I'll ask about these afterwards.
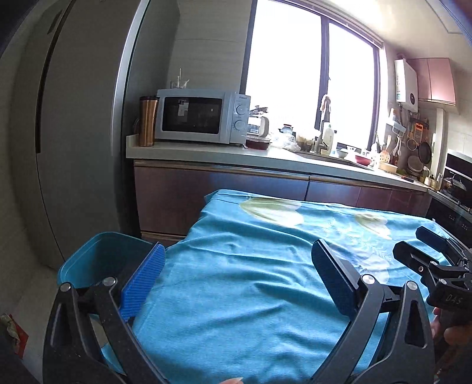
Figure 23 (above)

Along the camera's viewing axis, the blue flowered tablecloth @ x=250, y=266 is 246 mm out.
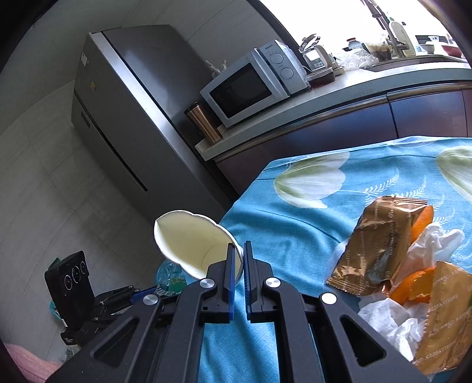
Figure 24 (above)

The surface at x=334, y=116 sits 433 mm from the camera.
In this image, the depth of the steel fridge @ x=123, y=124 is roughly 699 mm.
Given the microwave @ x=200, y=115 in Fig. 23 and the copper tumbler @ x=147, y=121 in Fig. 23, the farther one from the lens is the microwave.
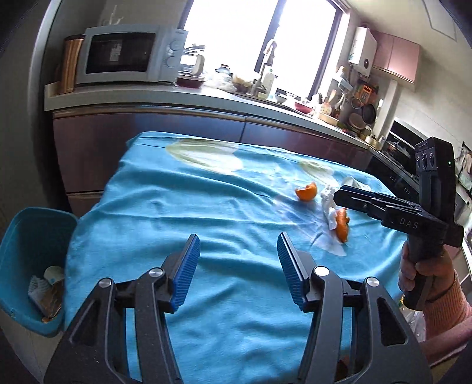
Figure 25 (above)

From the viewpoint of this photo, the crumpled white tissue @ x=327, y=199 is 284 mm away.
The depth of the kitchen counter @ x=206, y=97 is 544 mm.
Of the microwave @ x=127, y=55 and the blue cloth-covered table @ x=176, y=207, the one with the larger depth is the microwave.
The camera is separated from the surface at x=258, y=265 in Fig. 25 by 174 mm.
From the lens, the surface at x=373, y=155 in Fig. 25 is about 1305 mm away.
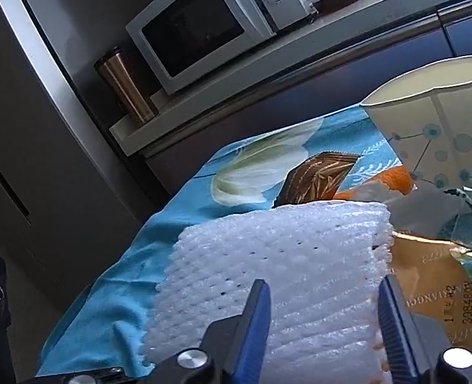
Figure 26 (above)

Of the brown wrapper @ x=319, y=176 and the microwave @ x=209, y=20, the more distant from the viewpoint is the microwave.
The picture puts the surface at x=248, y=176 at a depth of 428 mm.
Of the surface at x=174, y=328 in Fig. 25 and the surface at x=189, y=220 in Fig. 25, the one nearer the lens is the surface at x=174, y=328 in Fig. 25.
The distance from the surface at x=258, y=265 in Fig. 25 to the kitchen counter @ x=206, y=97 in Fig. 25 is 549 mm.
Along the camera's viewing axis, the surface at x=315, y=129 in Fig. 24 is 493 mm out.
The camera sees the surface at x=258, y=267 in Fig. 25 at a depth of 173 mm.
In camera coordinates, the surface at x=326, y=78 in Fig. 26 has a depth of 624 mm.
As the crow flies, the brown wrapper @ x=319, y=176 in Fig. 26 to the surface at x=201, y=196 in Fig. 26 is 262 mm.
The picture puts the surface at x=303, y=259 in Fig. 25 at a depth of 88 mm.
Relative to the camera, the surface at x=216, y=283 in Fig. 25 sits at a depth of 150 mm.
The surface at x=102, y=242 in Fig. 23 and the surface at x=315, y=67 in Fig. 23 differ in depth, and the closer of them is the surface at x=102, y=242 in Fig. 23.
